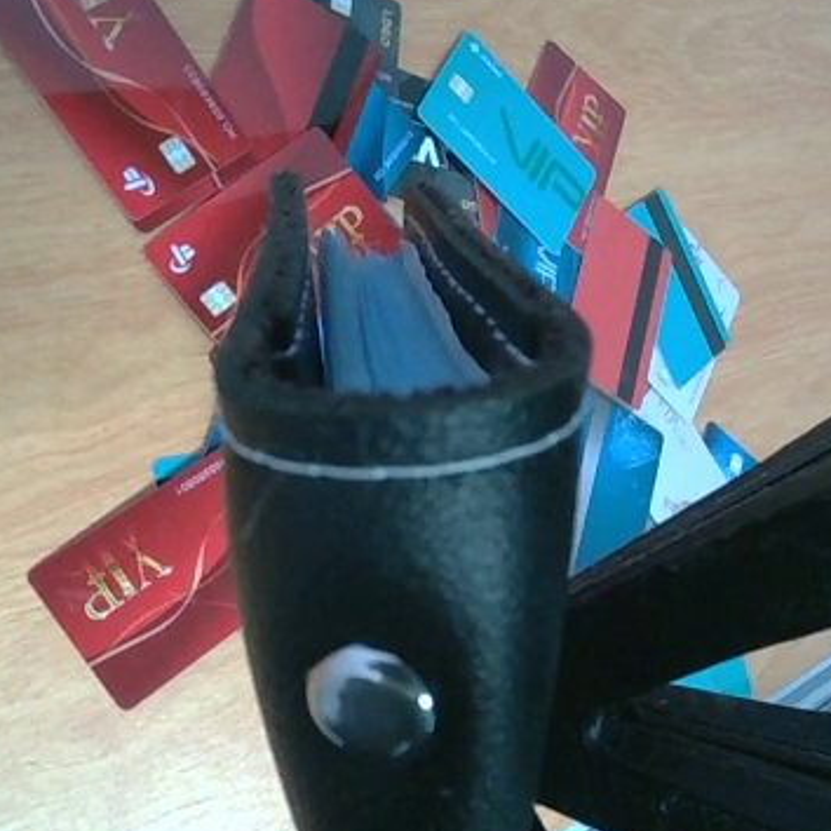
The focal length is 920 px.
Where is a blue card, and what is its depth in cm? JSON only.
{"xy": [480, 111], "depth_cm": 37.8}
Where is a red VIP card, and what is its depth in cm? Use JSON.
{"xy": [83, 29], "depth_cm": 29.0}
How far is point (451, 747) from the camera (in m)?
0.057
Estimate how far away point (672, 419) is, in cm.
43.7
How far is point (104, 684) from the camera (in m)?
0.284
